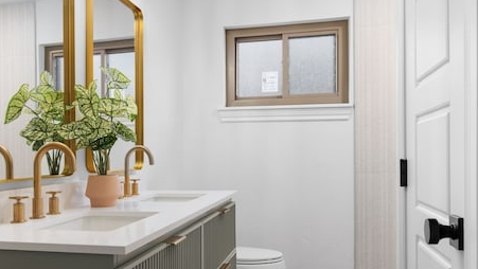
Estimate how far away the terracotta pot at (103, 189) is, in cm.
194.9
